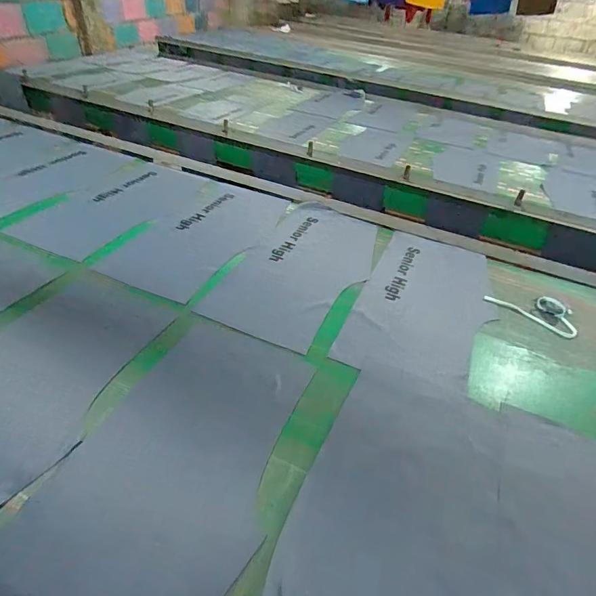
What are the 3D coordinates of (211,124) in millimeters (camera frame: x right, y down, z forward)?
(-460, -923, 2081)

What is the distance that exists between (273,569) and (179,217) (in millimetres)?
992

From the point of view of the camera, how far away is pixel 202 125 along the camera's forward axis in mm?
2069

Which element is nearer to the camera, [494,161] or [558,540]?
[558,540]

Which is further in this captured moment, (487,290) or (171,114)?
(171,114)

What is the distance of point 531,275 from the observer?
116.9 cm

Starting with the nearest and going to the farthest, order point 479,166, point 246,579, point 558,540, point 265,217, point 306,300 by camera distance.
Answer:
point 246,579 → point 558,540 → point 306,300 → point 265,217 → point 479,166

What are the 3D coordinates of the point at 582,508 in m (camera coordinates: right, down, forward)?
(0.454, 0.335, 0.622)

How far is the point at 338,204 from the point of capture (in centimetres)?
139.0

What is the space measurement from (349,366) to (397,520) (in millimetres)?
289

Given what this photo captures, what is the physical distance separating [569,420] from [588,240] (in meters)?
1.161

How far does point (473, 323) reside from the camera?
950 millimetres

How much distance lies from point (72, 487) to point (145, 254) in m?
0.635

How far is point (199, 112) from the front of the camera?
7.340ft

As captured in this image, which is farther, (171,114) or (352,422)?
(171,114)

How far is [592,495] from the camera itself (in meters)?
0.635

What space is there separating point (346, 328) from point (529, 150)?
220.2 cm

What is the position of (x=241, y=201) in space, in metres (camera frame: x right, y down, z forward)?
(-0.196, -0.335, 1.355)

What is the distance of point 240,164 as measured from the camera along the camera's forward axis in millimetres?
2053

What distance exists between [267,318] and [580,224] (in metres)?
1.426

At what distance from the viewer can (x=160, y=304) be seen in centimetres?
106.4

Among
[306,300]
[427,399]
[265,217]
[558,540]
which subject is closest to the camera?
[558,540]

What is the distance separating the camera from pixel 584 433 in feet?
2.518
